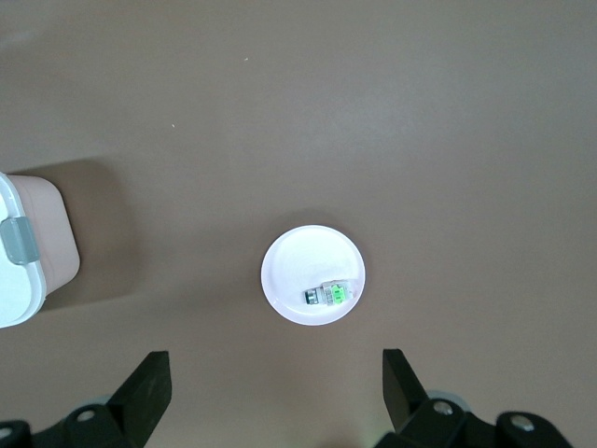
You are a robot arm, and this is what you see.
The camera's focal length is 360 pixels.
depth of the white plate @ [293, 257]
I'd say 64.8 centimeters.

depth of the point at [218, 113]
I'd say 61.3 centimeters.

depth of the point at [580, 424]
I'd say 69.9 centimeters.

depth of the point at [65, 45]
I'd say 59.8 centimeters.

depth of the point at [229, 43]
I'd say 59.5 centimeters.

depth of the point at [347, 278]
I'd say 65.3 centimeters.

